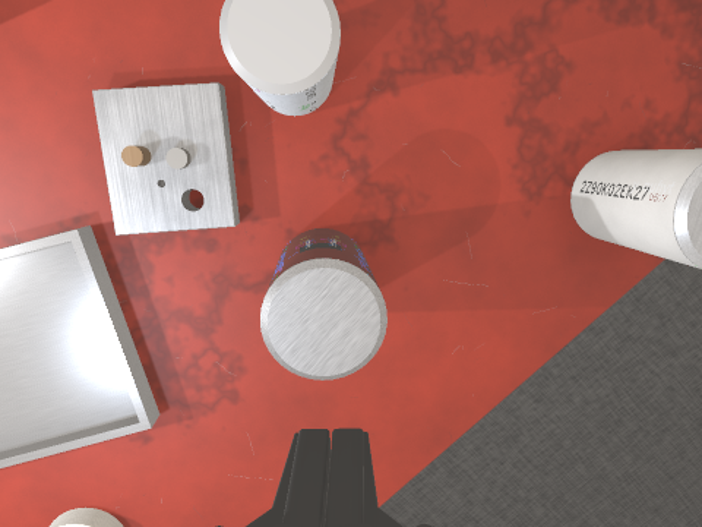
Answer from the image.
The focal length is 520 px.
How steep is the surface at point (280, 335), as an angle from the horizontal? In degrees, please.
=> 0 deg
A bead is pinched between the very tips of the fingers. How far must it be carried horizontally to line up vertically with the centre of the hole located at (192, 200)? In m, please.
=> 0.102 meters
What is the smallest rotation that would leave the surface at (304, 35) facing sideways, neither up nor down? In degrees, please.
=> 90 deg
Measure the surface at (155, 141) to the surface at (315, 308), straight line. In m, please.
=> 0.167 meters
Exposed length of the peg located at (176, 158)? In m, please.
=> 0.010 meters
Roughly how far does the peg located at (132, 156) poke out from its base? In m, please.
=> 0.017 meters
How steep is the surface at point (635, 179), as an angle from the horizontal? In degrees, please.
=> 90 deg
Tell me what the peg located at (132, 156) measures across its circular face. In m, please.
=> 0.013 meters
